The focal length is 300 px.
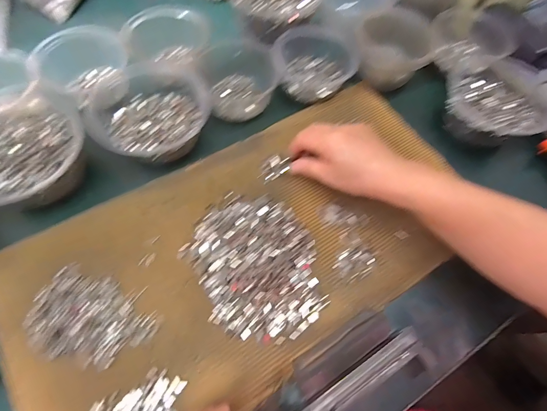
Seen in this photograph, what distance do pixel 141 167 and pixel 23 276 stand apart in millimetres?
174

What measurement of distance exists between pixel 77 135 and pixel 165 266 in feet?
0.577

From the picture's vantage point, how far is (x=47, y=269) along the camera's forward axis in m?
0.317

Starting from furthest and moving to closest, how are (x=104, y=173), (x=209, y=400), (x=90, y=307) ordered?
(x=104, y=173) > (x=90, y=307) > (x=209, y=400)

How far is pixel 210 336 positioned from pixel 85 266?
6.08 inches

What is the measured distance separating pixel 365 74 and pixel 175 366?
1.486 ft

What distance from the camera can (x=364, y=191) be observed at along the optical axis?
320 mm

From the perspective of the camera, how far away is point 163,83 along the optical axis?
0.420 meters

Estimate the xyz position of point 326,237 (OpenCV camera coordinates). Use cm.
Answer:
(6.2, 3.7, 35.4)

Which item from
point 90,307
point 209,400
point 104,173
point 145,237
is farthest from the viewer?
point 104,173

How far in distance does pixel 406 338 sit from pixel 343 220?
0.455 feet

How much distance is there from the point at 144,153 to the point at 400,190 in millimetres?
282

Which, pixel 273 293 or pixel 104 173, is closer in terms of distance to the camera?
pixel 273 293

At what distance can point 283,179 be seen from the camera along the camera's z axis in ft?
1.258

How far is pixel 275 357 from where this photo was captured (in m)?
0.290

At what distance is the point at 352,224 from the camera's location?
0.358m

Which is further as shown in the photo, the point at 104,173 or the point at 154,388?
the point at 104,173

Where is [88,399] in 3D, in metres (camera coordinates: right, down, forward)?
(-0.167, 0.175, 0.273)

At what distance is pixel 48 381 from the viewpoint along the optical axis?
0.277m

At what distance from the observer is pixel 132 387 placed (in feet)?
0.894

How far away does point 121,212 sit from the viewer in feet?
1.137

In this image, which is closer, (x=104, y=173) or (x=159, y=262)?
(x=159, y=262)

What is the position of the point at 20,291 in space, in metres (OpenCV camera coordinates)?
(-0.253, 0.086, 0.302)
